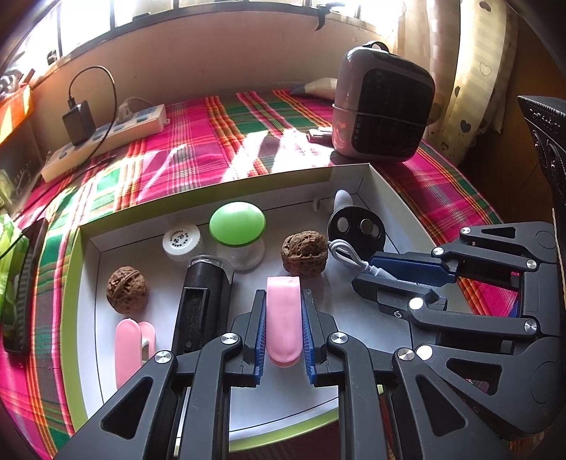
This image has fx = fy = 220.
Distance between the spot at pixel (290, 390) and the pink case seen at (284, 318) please A string stretched from the spot at pixel (290, 390) to the pink case seen at (284, 318) would measure 4.5 cm.
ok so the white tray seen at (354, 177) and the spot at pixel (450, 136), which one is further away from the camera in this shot Between the spot at pixel (450, 136) and the white tray seen at (354, 177), the one that lies farther from the camera is the spot at pixel (450, 136).
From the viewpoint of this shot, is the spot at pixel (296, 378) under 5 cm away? no
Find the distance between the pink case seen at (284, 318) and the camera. The pink case seen at (284, 318) sits 9.9 cm from the camera.
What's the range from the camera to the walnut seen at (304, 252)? Measured from the camera, the walnut seen at (304, 252) is 12.2 cm away.
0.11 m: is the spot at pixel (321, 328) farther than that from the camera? no
